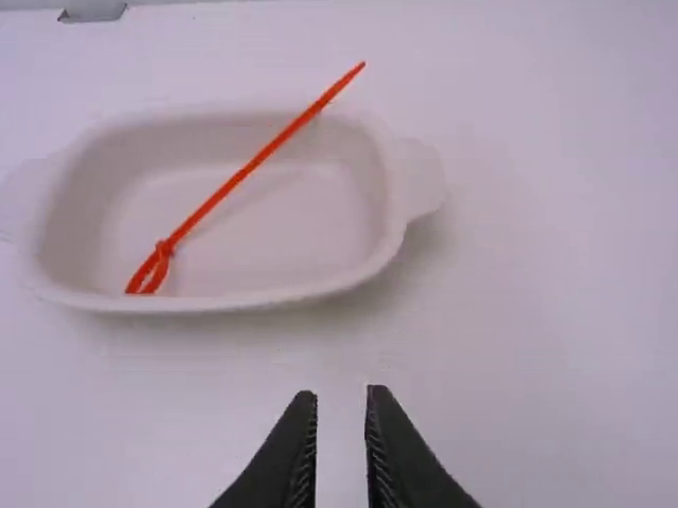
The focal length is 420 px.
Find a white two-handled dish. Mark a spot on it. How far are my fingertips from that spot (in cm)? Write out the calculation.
Where the fingertips would meet: pixel (343, 411), depth: about 9.5 cm
White two-handled dish: pixel (311, 227), depth: about 25.3 cm
Forward = object depth - fingertip depth = 25.3 - 9.5 = 15.8 cm
Right of the fingertips: about -1.8 cm
Down from the fingertips: about -5.4 cm
Distance = sqrt(forward^2 + right^2 + down^2) = sqrt(15.8^2 + (-1.8)^2 + (-5.4)^2) = 16.8 cm
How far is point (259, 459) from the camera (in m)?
0.063
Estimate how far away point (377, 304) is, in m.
0.224
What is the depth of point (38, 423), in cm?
19.2
